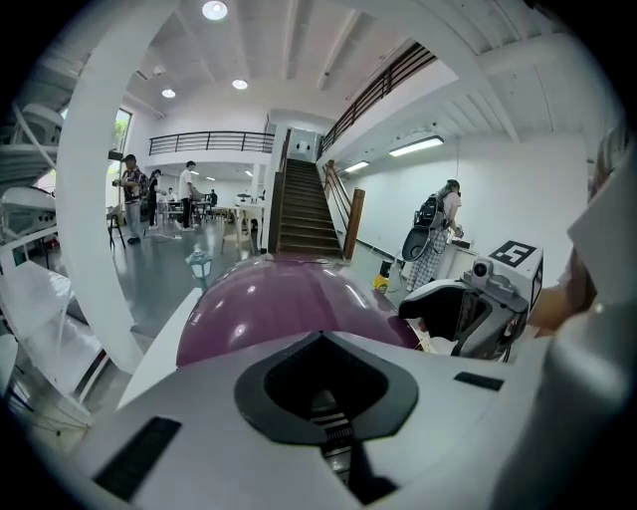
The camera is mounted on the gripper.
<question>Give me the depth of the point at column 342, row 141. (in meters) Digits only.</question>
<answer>3.148</answer>
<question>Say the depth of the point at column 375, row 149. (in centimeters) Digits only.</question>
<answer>327.0</answer>
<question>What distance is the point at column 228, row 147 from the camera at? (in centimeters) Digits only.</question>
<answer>461.4</answer>
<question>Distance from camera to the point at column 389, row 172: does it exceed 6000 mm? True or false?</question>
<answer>false</answer>
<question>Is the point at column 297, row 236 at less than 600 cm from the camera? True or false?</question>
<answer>true</answer>
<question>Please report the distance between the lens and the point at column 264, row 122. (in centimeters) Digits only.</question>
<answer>470.5</answer>
